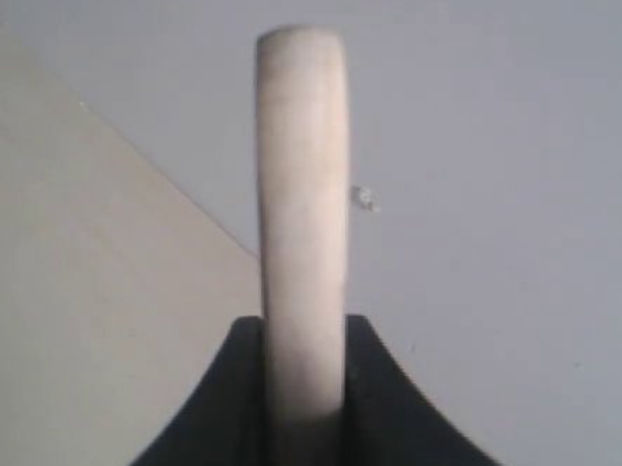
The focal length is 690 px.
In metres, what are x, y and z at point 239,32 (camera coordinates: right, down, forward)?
(-0.054, -0.152, 0.515)

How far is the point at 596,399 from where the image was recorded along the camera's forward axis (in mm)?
424

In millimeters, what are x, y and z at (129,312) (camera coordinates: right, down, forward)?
(-141, 61, 542)

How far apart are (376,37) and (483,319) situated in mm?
194

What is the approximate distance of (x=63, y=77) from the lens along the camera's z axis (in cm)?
71.9

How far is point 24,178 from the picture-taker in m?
0.621

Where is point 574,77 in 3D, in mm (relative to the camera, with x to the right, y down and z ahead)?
(137, -81, 360)

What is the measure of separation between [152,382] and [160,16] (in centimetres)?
29.8

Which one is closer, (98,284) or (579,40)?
(579,40)

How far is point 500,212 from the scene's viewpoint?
1.375ft

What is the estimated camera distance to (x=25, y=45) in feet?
2.449

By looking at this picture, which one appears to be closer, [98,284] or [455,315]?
[455,315]

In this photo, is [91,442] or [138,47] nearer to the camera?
[91,442]

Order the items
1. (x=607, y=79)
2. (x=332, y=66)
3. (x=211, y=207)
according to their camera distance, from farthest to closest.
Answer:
(x=211, y=207) → (x=607, y=79) → (x=332, y=66)

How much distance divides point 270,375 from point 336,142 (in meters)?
0.032

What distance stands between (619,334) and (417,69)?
0.622 feet

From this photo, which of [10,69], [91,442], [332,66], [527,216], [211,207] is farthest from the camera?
[10,69]

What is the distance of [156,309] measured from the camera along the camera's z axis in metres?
0.553

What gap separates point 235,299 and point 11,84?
35.9cm

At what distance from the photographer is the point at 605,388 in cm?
41.7

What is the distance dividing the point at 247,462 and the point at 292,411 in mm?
12

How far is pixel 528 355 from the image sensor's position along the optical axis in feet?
1.462

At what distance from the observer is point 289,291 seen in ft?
0.283
